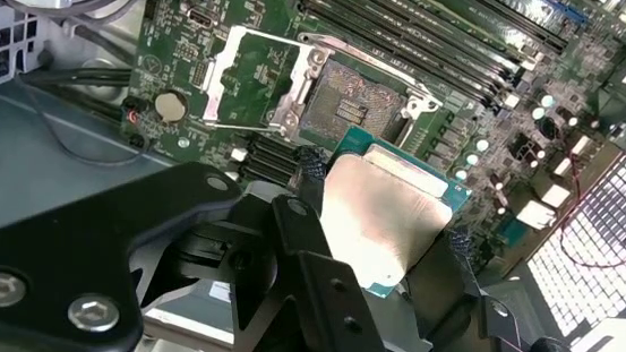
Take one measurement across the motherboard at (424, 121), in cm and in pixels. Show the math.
True span: about 32.1 cm
Endpoints: (127, 121), (598, 121)
Span in the image = 598 - 127 = 471 px
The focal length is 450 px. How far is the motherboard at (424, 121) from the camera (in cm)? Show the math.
Depth = focal length * true span / span in the image = 450 * 32.1 / 471 = 30.7 cm
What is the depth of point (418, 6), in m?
0.267
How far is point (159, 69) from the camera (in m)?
0.295
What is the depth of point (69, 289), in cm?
6.5
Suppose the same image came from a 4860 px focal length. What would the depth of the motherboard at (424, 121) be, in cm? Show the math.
Depth = focal length * true span / span in the image = 4860 * 32.1 / 471 = 331.2 cm
